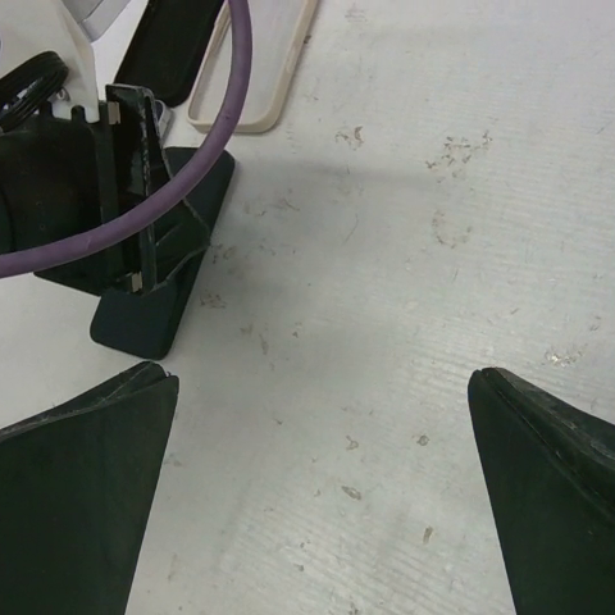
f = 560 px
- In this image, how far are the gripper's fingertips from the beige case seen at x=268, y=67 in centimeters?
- 30.8 cm.
